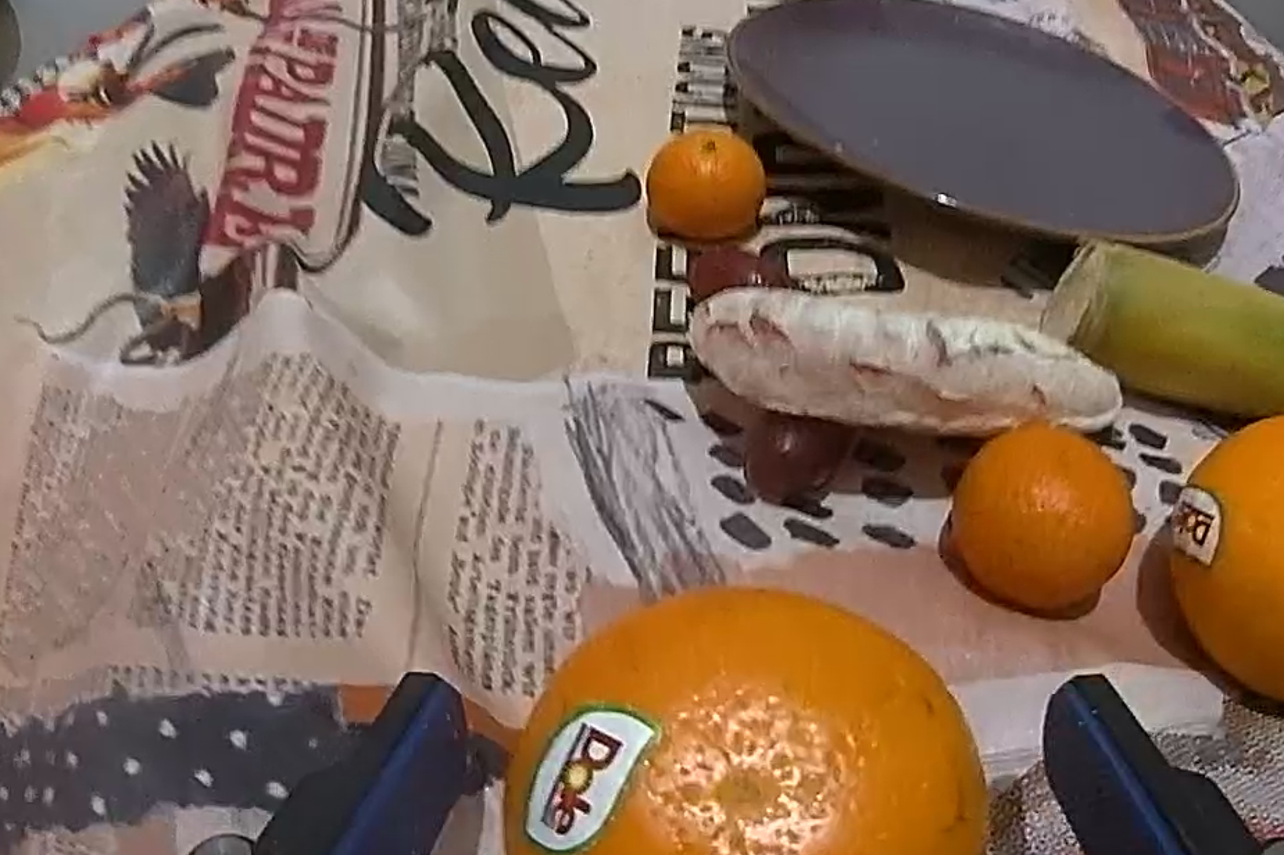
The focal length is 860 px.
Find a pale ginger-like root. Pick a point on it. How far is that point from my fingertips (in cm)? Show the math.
Where the fingertips would meet: pixel (755, 678), depth: about 13.1 cm
Pale ginger-like root: pixel (901, 360), depth: about 16.3 cm
Ahead = object depth - fingertip depth = 16.3 - 13.1 = 3.2 cm
Right of the fingertips: about 2.8 cm
Down from the fingertips: about -5.3 cm
Total distance = sqrt(ahead^2 + right^2 + down^2) = sqrt(3.2^2 + 2.8^2 + (-5.3)^2) = 6.8 cm
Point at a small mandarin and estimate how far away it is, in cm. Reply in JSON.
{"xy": [1040, 514], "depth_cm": 15.5}
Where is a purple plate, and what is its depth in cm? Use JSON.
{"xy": [976, 115], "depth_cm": 29.9}
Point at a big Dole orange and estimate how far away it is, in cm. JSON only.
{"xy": [747, 818], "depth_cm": 8.9}
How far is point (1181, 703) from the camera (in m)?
0.144
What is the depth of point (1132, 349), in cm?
19.7
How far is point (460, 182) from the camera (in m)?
0.251
